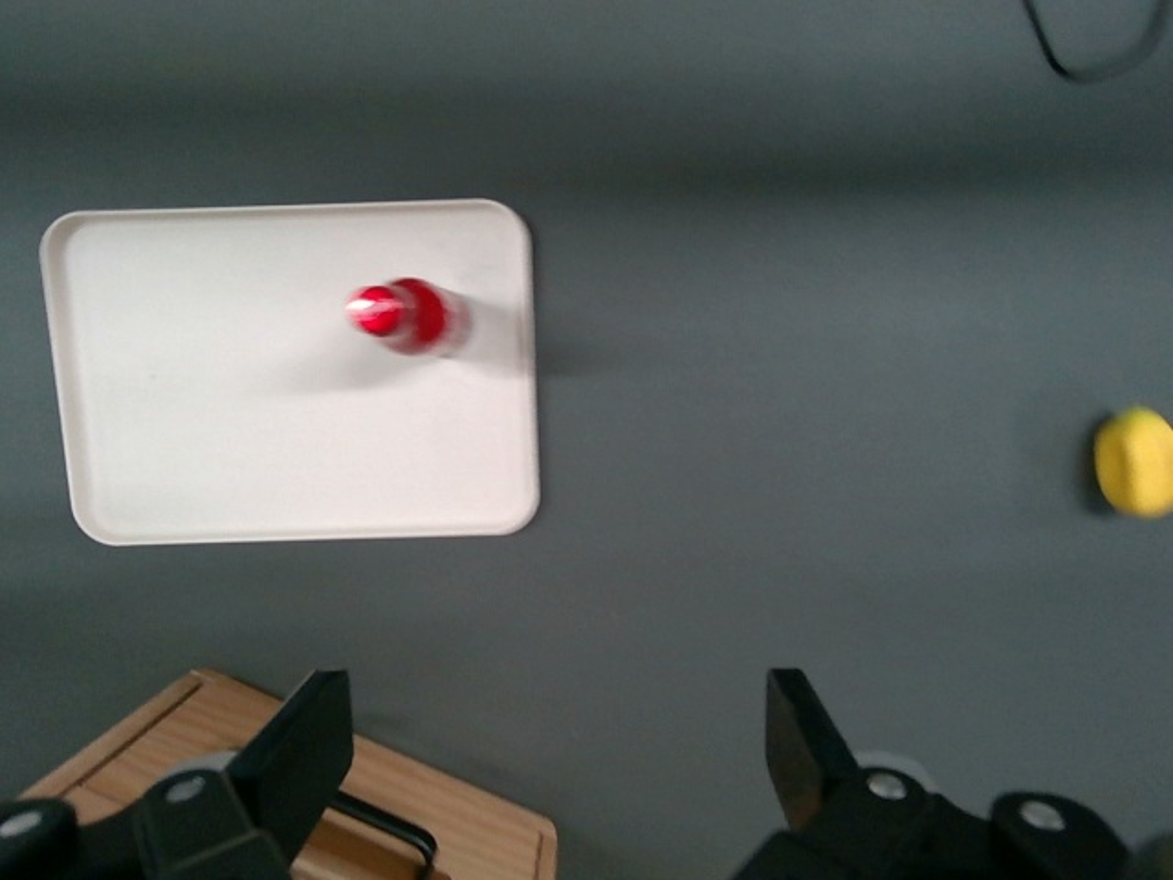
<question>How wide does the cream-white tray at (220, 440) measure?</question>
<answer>about 26.5 cm</answer>
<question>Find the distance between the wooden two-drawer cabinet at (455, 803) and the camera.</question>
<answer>about 57.2 cm</answer>
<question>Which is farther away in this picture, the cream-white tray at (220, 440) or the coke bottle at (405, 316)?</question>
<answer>the cream-white tray</answer>
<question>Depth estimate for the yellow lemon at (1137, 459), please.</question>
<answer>about 54.7 cm</answer>
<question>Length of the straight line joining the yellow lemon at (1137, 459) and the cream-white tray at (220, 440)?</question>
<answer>about 72.8 cm</answer>
